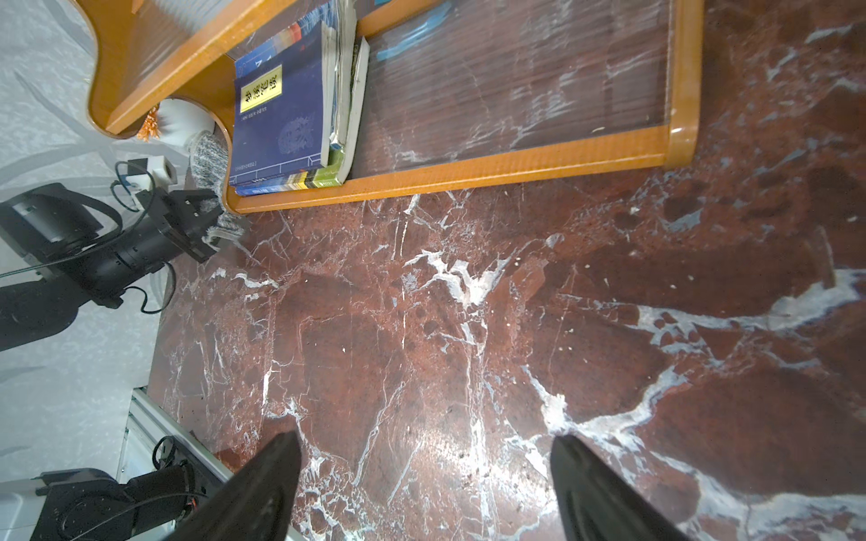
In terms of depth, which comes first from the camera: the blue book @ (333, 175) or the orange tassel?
The blue book.
